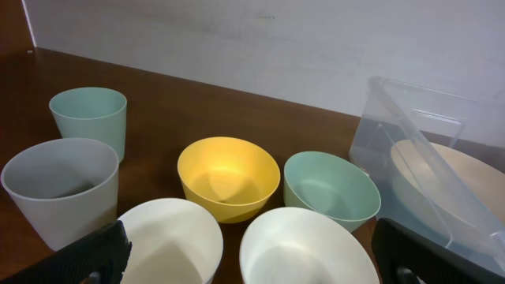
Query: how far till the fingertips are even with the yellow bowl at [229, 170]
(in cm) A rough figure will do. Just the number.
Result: 24
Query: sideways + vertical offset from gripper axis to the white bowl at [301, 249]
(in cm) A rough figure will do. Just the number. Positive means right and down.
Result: [5, 15]
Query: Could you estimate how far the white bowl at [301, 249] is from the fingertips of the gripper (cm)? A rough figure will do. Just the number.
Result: 20
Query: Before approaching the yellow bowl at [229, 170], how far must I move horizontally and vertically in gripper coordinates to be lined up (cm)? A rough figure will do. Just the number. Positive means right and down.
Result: [-3, 12]
